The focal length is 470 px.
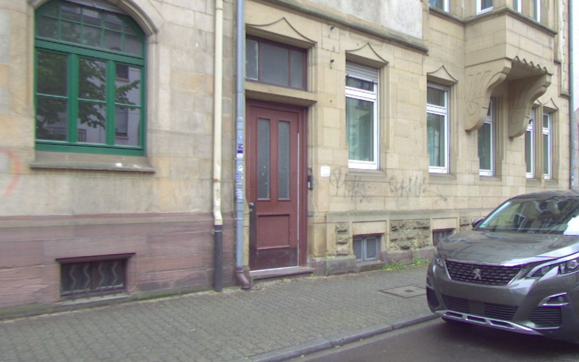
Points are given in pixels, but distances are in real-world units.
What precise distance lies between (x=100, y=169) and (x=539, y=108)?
12137 mm

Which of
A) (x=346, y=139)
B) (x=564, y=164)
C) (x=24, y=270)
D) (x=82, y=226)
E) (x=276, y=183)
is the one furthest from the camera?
(x=564, y=164)

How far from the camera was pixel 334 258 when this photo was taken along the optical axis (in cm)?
828

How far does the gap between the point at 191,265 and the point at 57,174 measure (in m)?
2.05

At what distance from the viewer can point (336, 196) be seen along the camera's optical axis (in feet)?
27.8

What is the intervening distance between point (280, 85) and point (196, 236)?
2.86 m

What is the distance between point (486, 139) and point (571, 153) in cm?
404

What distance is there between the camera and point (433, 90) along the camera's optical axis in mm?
11303

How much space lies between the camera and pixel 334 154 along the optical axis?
8453mm

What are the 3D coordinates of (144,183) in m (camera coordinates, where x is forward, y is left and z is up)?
(6.43, 1.92, -0.03)

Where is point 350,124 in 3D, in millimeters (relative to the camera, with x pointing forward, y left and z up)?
(9590, -1258, 1098)

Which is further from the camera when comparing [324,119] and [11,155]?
[324,119]

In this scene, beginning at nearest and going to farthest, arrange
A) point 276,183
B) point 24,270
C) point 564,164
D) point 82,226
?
point 24,270 → point 82,226 → point 276,183 → point 564,164

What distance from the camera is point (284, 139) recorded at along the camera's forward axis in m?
8.30

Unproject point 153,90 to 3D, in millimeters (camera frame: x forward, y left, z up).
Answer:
(6599, 1845, 1187)

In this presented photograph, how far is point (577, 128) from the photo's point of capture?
1457 cm

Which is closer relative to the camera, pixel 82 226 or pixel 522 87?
pixel 82 226

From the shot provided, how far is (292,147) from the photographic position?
8.21 metres

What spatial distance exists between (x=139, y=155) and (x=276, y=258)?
2758mm

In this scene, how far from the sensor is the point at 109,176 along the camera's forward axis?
6180 mm

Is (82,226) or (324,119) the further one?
(324,119)

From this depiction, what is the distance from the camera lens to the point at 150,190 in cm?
648

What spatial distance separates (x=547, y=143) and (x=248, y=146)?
10.7 m
